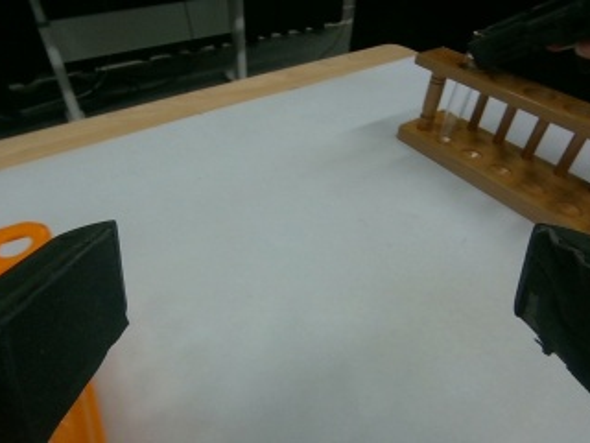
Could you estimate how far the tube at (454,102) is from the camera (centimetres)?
46.5

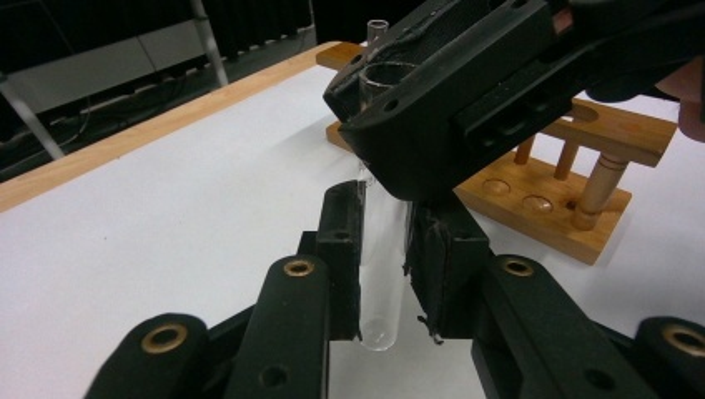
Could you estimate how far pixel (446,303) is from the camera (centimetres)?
8.0

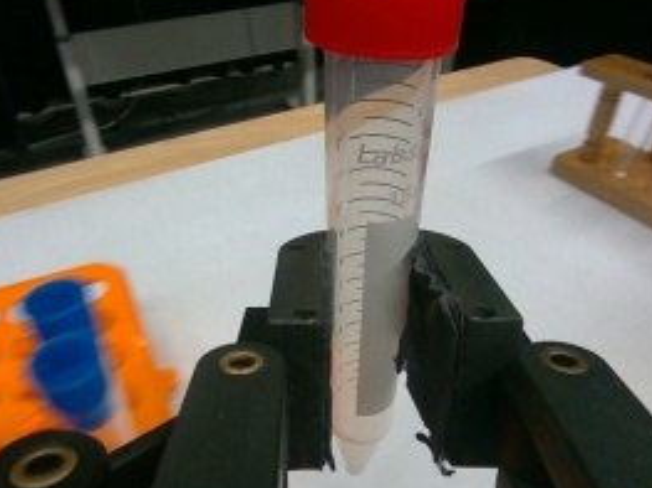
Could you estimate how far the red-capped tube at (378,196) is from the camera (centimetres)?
7.4

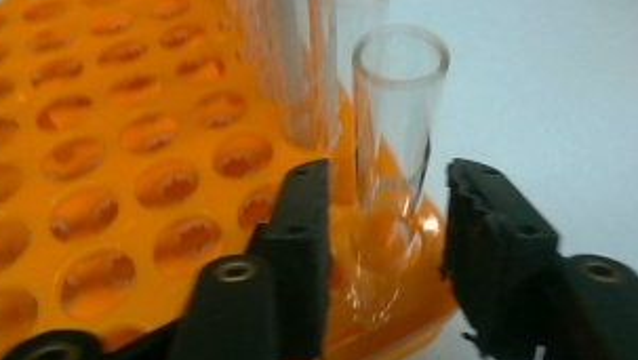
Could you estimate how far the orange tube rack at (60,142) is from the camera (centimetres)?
14.5

